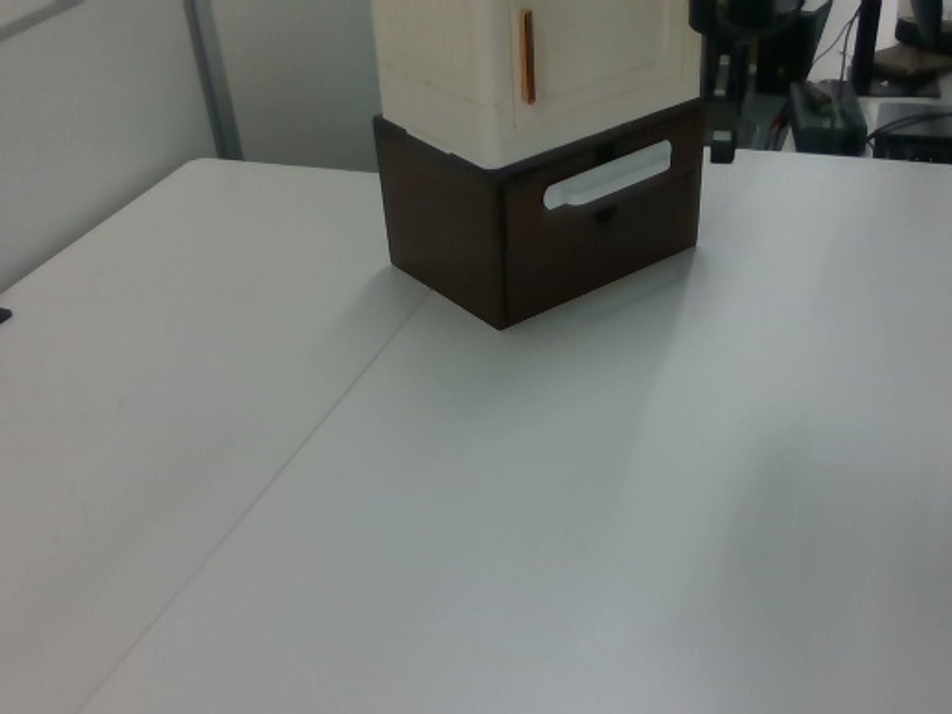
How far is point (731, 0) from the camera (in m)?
0.942
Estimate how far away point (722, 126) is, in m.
1.020
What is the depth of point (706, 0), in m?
0.951
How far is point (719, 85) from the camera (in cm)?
97.2
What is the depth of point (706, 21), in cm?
96.1
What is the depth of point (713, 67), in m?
0.976
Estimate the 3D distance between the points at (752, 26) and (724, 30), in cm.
2.3
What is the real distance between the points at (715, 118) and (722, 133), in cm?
3.3
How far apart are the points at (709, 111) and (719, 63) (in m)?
0.041
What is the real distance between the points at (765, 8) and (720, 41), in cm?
4.4
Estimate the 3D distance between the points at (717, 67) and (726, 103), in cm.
3.3
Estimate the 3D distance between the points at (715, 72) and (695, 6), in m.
0.058
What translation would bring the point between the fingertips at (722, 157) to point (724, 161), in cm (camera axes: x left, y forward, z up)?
0.0, -0.6, -0.5
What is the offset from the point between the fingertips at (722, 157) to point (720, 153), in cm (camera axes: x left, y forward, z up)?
0.5, -1.6, -0.1
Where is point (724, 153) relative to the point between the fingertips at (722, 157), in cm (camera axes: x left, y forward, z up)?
0.2, -1.8, -0.1
